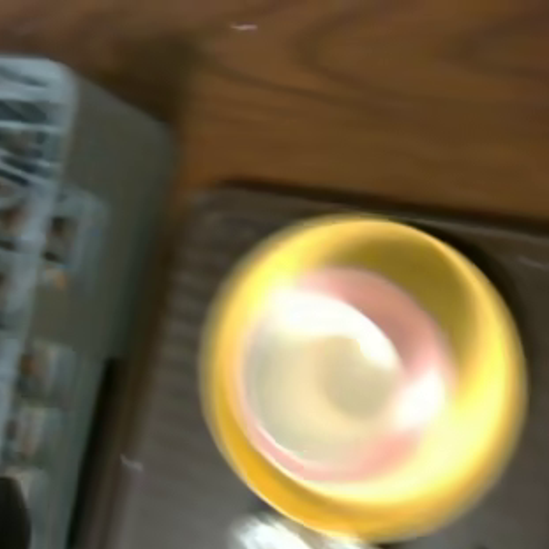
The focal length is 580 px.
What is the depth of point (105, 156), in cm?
35.8
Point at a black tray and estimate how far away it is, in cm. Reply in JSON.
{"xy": [184, 496], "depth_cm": 38.7}
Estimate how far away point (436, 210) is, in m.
0.35
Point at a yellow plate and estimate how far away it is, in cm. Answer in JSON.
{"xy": [396, 505], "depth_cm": 33.1}
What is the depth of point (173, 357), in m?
0.40
